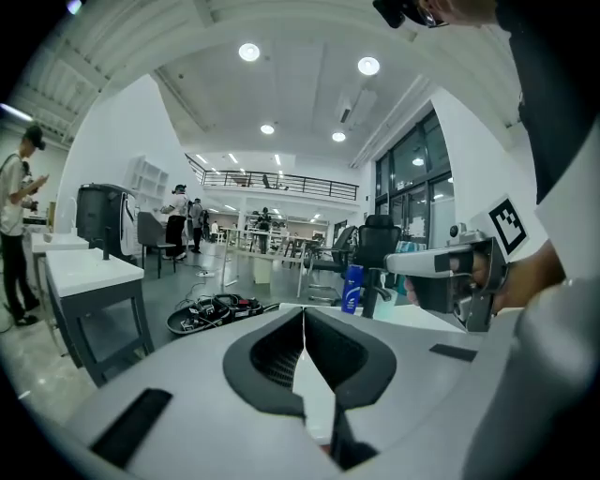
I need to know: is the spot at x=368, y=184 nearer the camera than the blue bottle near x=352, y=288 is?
No.
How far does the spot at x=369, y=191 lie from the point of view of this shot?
516.9 cm.
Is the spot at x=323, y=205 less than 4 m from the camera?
No.
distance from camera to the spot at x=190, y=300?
107.4 cm.
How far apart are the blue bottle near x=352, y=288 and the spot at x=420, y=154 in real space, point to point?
463.0 cm.
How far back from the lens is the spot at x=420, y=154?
281.0 cm.
